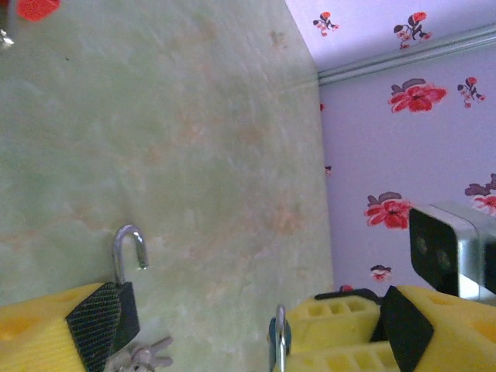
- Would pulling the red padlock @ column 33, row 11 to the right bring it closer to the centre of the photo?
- Yes.
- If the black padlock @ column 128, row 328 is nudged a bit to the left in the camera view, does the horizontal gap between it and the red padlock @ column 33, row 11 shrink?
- Yes.
